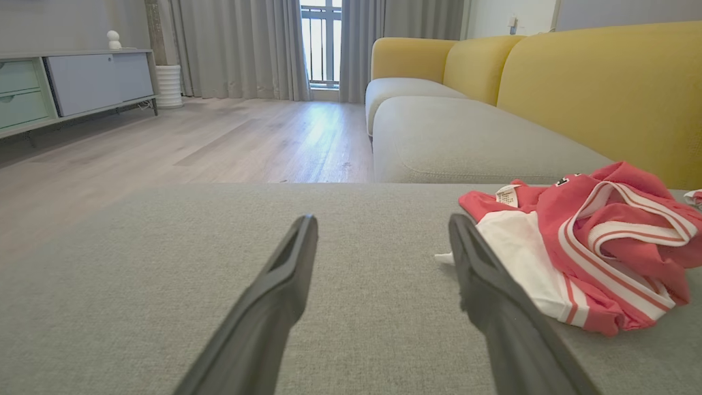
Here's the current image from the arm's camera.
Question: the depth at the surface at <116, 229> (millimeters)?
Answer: 379mm

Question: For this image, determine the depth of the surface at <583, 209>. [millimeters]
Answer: 269mm

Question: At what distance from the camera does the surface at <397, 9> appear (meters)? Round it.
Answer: 3.41m

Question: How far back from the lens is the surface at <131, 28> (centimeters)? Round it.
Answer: 295cm

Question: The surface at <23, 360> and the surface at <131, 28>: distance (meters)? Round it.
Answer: 3.56m

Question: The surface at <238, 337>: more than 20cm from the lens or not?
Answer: no

